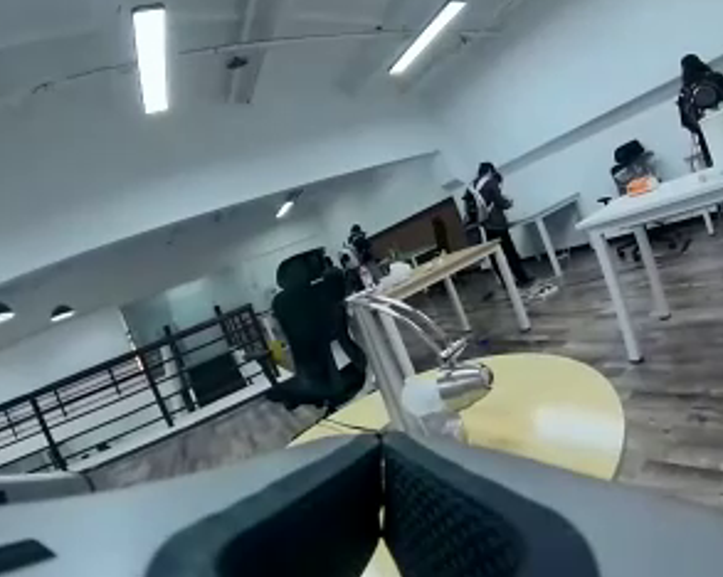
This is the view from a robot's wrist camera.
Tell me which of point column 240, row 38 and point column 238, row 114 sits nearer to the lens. point column 240, row 38
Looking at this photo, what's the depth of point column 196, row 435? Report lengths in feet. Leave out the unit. 11.5
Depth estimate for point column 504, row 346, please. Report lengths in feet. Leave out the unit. 8.7
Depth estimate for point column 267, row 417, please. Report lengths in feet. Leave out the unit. 10.7
